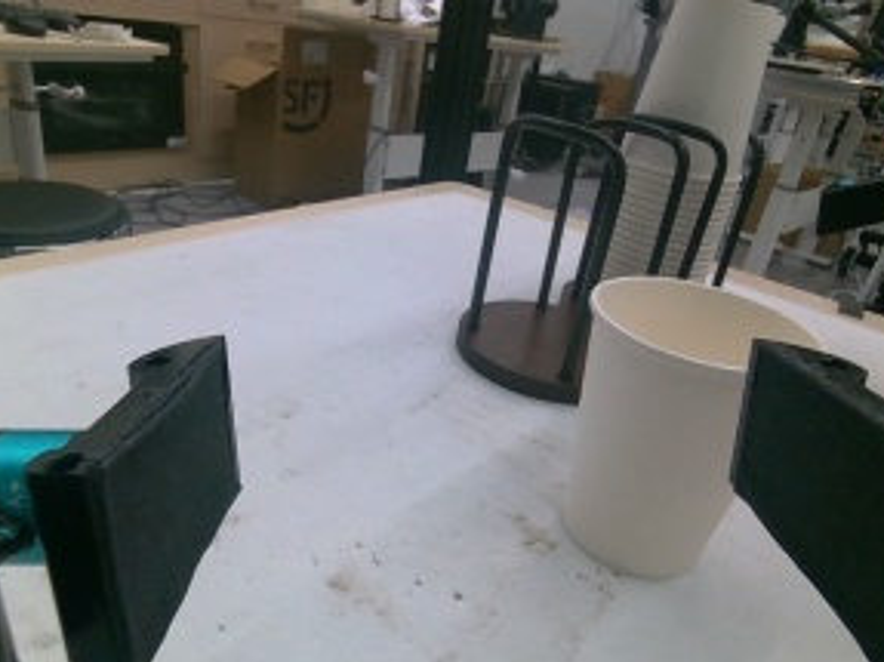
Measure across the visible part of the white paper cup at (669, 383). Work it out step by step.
True span ~ 10.9 cm
Edges: (579, 541), (723, 290)
Span in pixels = sqrt((723 - 579)**2 + (541 - 290)**2) = 289 px
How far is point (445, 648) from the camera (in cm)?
20.2
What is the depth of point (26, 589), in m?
0.200
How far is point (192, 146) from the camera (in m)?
2.806
